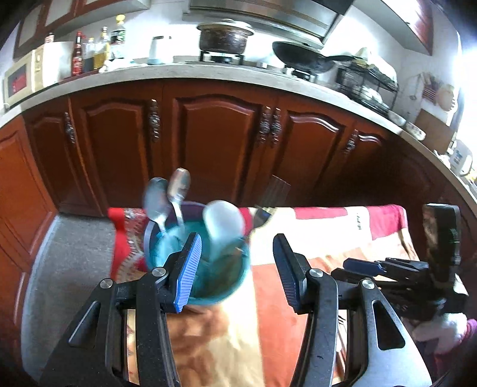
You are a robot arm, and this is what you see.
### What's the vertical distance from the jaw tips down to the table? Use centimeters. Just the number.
19.0

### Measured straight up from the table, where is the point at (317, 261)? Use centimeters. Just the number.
0.0

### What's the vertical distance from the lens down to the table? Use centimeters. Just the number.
30.2

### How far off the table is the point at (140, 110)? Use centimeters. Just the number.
12.5

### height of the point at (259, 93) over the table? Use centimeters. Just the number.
19.9

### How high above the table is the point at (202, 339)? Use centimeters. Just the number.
0.0

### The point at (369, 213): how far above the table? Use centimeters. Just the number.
4.4

